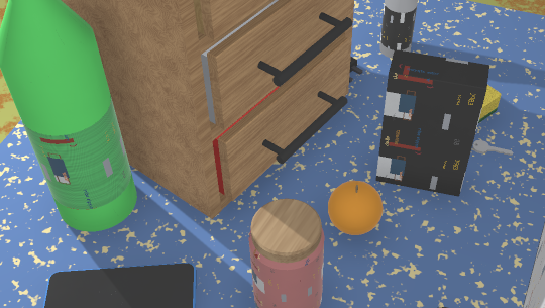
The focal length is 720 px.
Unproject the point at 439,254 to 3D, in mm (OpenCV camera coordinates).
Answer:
(184, 111, 778)

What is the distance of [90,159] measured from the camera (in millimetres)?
735

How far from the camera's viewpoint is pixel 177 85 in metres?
0.688

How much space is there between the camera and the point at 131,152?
2.809 feet

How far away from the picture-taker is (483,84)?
0.707 metres

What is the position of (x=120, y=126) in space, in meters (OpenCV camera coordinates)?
(-0.172, -0.031, 0.831)

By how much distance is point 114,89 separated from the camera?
78.2 centimetres

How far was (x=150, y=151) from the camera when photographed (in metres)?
0.819

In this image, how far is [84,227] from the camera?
81.1 centimetres

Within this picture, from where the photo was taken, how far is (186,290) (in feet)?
2.464

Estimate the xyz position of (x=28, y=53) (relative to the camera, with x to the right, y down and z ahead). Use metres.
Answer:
(-0.210, -0.088, 0.637)

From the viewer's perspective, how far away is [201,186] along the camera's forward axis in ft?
2.584
